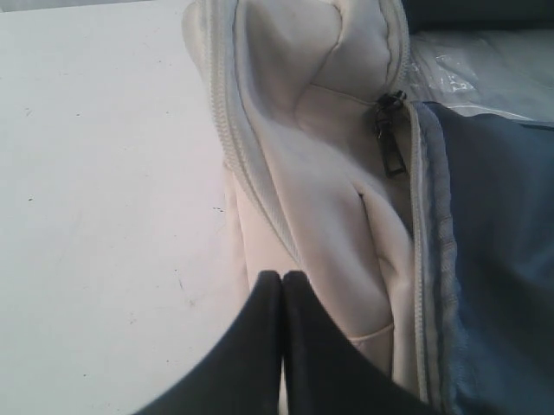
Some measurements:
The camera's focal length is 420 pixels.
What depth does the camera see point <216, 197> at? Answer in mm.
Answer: 318 mm
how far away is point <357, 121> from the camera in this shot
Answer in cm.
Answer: 19.2 cm
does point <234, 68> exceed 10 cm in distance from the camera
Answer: yes
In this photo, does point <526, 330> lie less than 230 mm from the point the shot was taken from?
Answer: yes
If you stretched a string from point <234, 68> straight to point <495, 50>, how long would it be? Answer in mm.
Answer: 301 mm
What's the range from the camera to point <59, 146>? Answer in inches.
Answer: 14.7 in
